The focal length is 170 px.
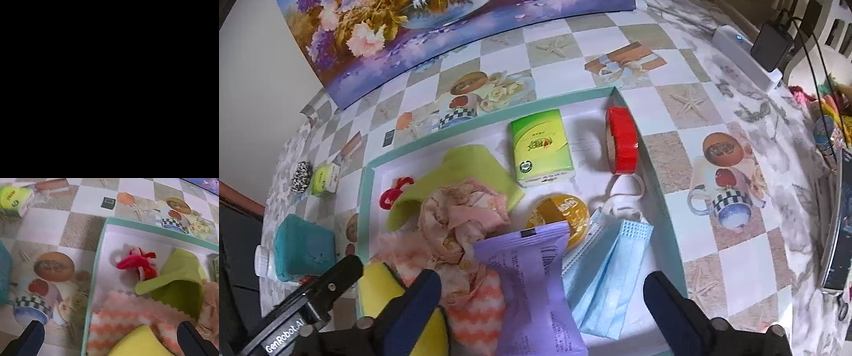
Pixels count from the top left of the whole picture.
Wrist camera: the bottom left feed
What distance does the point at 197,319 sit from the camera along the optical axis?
6.78 inches

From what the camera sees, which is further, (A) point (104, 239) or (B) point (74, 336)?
(A) point (104, 239)

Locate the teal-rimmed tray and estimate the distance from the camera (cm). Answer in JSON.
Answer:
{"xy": [89, 304], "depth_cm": 16.0}

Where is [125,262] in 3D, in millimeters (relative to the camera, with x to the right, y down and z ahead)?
(19, -5, 192)

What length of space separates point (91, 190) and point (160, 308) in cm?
21.4

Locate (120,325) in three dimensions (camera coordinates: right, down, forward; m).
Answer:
(0.011, 0.060, 0.165)

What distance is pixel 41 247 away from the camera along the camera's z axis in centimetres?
20.8

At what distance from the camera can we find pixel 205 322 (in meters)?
0.15

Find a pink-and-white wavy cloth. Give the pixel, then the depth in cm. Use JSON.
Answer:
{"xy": [118, 325], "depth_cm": 16.5}

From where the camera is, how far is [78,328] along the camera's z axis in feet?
0.58

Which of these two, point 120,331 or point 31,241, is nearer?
point 120,331

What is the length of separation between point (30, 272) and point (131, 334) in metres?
0.14

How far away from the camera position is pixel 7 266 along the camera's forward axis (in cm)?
17.5

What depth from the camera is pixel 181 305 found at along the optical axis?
18.7 centimetres

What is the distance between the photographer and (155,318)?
0.16 m

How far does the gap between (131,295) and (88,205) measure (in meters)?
0.15

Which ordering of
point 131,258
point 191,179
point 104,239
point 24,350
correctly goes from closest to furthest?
point 24,350 → point 131,258 → point 104,239 → point 191,179

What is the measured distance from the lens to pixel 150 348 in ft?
0.42

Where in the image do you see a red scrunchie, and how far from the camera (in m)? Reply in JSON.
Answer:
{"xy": [137, 263], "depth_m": 0.192}

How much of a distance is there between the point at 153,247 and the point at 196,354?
169 mm
